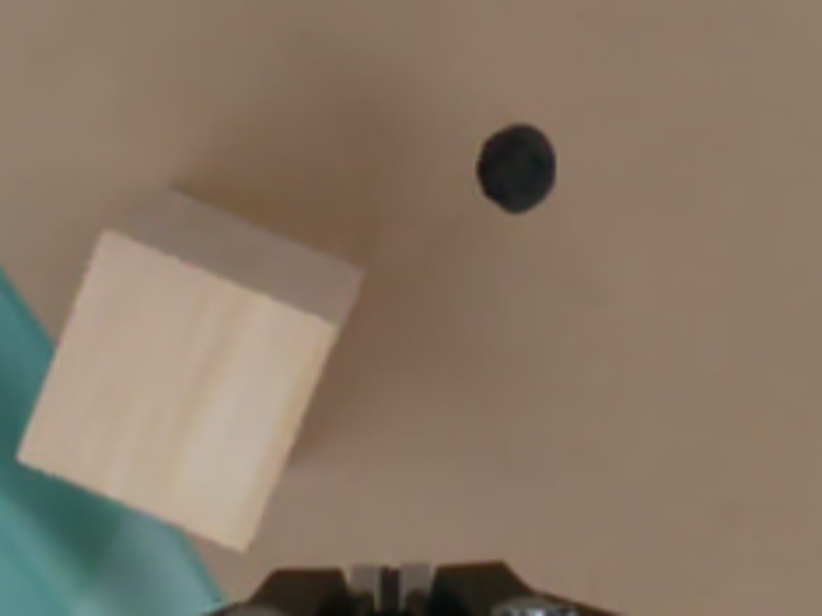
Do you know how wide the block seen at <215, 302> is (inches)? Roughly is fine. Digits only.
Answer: 2
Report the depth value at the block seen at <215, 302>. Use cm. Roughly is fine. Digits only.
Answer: 36
